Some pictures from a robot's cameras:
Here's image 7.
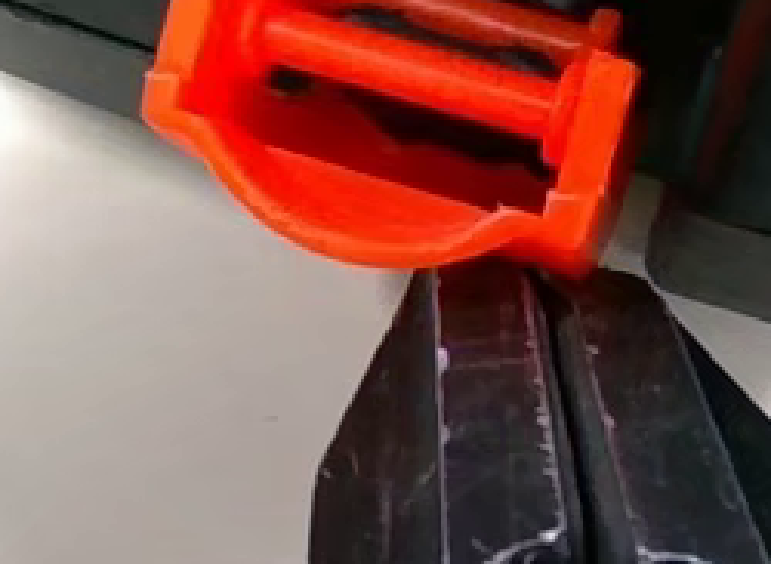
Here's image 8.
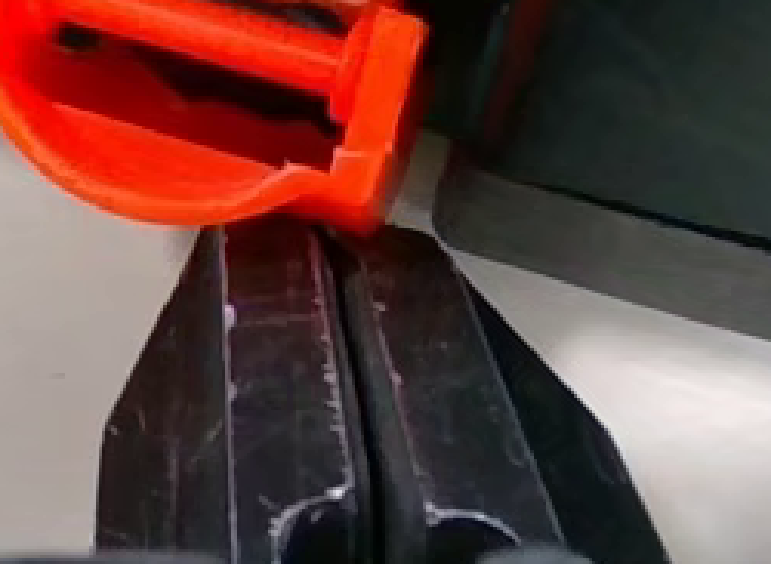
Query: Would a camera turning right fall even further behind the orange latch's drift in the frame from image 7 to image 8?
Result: yes
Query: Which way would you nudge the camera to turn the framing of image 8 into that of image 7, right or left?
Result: left
